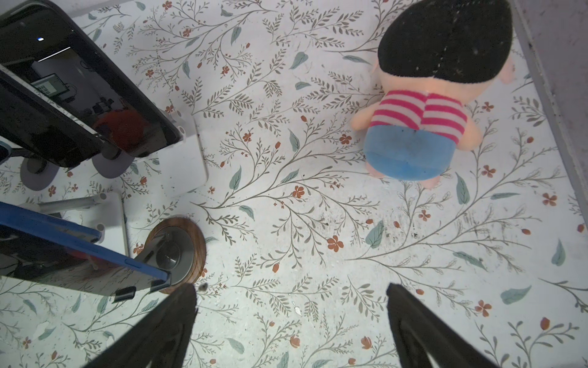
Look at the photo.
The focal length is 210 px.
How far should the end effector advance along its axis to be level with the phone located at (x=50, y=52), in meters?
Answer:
0.136 m
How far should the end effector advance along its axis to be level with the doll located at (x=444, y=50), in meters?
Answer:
0.144 m
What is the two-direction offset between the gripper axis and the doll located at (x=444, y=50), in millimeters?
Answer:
right: 135 mm, then up: 100 mm
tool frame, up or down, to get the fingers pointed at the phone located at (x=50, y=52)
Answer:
up
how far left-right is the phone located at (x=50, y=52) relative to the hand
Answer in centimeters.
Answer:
left: 19.8 cm
